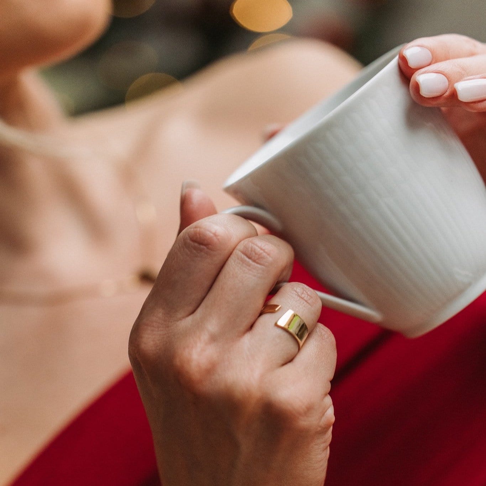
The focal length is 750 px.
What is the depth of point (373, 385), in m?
0.34
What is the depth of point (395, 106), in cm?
25.0
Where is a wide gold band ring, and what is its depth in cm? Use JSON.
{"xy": [289, 323], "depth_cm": 25.0}
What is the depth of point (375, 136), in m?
0.25
